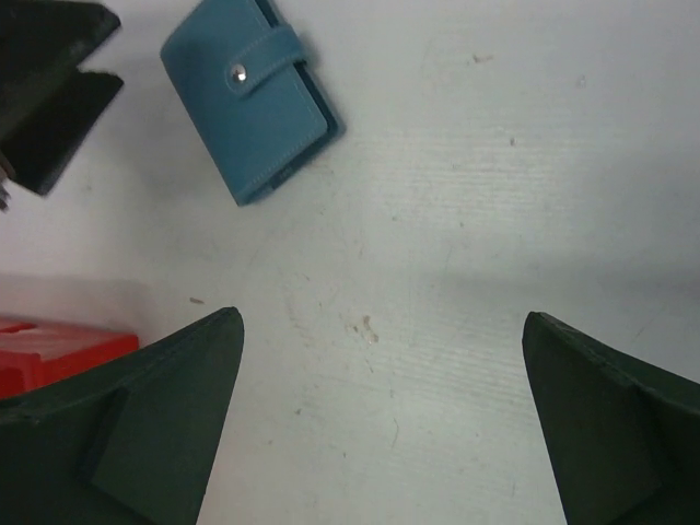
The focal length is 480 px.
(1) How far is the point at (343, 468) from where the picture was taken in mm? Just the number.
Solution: 288
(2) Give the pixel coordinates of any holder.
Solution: (251, 97)
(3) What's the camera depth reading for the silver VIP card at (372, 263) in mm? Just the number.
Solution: Not in the image.
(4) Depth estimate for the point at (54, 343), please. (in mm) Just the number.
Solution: 332
